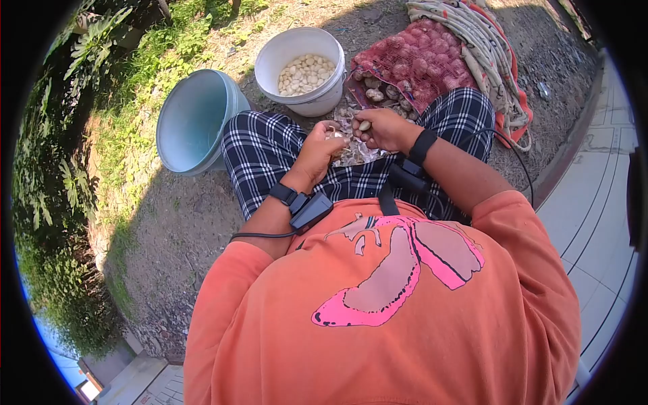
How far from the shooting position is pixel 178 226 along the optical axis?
87.2 cm

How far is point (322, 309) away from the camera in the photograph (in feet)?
0.502

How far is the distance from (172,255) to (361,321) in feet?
3.936

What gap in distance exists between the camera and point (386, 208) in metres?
0.296

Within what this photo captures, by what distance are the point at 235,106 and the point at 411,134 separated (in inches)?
15.89

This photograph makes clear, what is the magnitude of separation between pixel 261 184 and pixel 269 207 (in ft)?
0.205

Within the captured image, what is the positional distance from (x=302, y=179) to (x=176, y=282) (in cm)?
116.3

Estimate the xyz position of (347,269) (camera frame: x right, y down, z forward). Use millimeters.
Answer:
(20, 72, 205)

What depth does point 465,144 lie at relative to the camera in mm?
294

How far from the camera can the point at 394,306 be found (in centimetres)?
16.5

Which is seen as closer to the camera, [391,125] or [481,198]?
[481,198]

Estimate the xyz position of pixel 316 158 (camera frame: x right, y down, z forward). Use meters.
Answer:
(-0.018, -0.065, 0.320)

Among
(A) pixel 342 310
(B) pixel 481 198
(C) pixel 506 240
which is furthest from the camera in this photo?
(B) pixel 481 198

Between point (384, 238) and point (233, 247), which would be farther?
point (233, 247)

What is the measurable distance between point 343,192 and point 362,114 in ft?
0.499

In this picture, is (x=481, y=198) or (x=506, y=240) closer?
(x=506, y=240)

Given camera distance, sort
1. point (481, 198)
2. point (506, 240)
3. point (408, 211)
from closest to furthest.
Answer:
point (506, 240) < point (481, 198) < point (408, 211)

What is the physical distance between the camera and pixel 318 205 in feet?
1.013

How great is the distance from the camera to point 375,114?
1.063ft

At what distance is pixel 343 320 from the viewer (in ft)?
0.478

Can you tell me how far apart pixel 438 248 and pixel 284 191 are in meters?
0.229

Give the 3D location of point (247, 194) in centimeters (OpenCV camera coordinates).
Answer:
(-14.6, -1.1, 35.7)

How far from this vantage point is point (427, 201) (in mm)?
328
